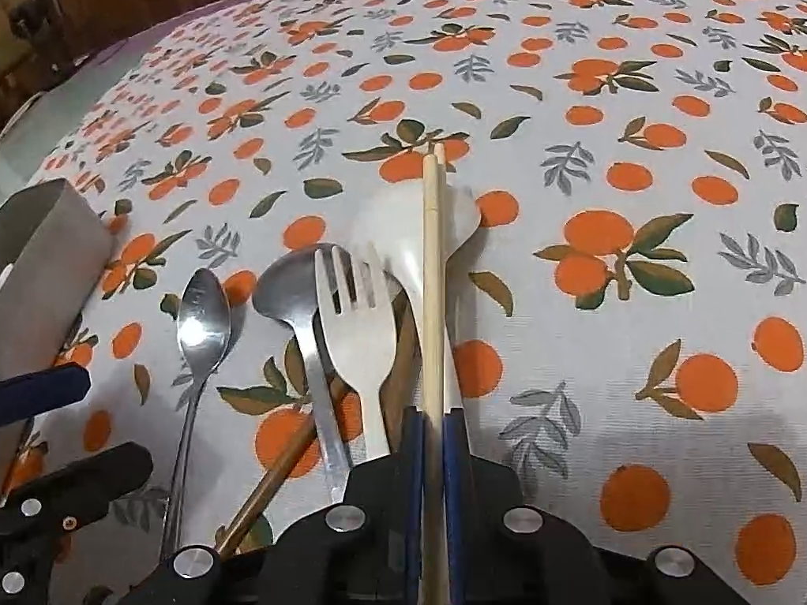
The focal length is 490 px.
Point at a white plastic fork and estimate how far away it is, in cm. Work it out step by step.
Location: (358, 332)
Edge pixels: (330, 357), (395, 344)
Apparent size = √((395 - 330)² + (357 - 344)²) = 66 px
Real size ≈ 2.2 cm
Depth = focal length × real size / apparent size = 490 × 2.2 / 66 = 16.3 cm
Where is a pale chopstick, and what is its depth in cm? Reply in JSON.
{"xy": [428, 300], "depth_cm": 15.2}
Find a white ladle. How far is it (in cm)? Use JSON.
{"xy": [388, 218], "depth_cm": 18.3}
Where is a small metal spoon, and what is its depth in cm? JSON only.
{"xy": [204, 318], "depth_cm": 19.0}
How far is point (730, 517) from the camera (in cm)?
11.2
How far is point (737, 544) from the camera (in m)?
0.106
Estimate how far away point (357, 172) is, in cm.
23.7
